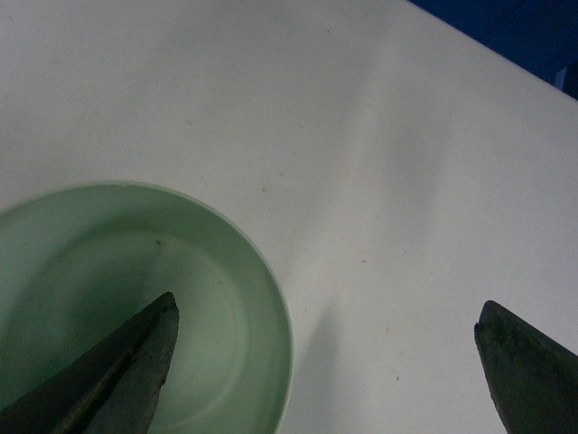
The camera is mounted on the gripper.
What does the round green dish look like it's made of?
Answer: It looks like smooth plastic or glazed ceramic.
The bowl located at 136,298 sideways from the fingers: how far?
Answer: left 76 mm
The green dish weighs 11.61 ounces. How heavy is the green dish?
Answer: The green dish weighs 11.61 ounces.
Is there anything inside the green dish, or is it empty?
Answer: The part of the dish that can be seen looks empty.
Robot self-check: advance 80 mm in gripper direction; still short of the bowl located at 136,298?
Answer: no
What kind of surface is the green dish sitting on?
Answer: A plain, pale tabletop-like surface
